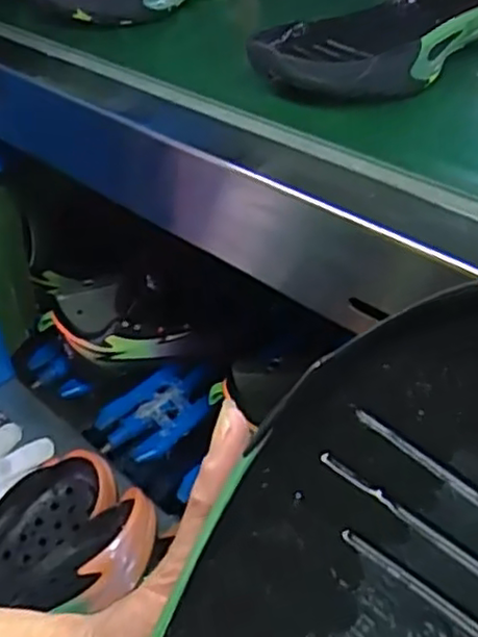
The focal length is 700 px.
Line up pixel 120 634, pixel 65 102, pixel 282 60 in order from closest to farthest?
pixel 120 634 → pixel 282 60 → pixel 65 102

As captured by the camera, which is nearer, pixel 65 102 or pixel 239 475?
pixel 239 475

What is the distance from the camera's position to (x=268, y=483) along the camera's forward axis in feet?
0.769

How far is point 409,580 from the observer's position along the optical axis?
0.215 meters

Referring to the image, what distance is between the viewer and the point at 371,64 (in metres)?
0.418

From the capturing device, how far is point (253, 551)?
0.765ft

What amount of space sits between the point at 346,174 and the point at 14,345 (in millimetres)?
582

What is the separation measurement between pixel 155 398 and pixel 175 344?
64 mm

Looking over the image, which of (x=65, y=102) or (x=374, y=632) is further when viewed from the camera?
(x=65, y=102)

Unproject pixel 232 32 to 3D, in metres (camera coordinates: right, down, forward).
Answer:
(-0.006, -0.274, 0.651)

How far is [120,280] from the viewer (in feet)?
2.575

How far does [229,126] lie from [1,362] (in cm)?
46.5

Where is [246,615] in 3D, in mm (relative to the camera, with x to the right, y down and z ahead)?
(2, 92, 229)

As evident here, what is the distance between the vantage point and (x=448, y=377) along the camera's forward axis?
0.706ft

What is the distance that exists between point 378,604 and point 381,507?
2.7cm

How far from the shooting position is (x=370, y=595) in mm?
218

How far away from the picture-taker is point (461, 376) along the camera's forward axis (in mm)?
213

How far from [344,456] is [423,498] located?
0.028m

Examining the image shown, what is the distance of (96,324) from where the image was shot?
2.601 feet

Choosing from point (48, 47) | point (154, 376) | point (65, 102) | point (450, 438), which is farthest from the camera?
point (154, 376)

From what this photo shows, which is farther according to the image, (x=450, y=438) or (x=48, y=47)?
(x=48, y=47)

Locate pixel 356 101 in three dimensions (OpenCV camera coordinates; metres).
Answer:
(0.076, -0.140, 0.441)

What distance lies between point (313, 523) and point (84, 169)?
0.366m
